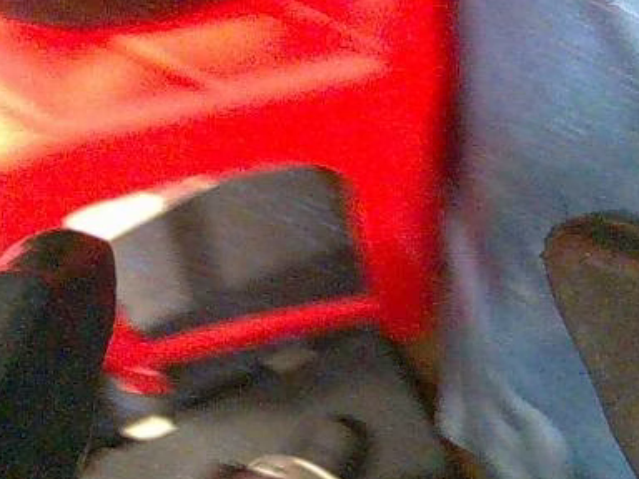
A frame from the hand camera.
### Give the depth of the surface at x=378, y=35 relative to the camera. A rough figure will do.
31 cm

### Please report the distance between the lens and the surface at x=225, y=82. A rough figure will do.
30 cm

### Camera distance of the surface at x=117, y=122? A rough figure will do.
30 cm

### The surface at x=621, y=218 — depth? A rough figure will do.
9 cm

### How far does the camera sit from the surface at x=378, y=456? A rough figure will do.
65 cm

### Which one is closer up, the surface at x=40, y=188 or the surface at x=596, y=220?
the surface at x=596, y=220

